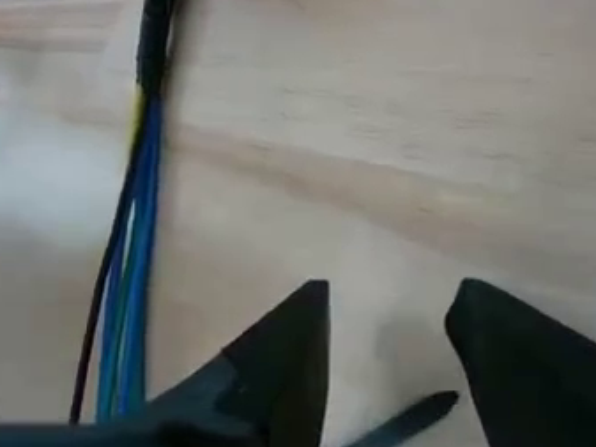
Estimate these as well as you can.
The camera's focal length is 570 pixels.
delta depth point x=519, y=283 vs point x=276, y=333? I need it in cm. 3.4 cm
Distance from camera to point x=522, y=424: does it exceed 10 cm? No
camera to point x=547, y=405 distance pls
I need it in cm. 6.9 cm
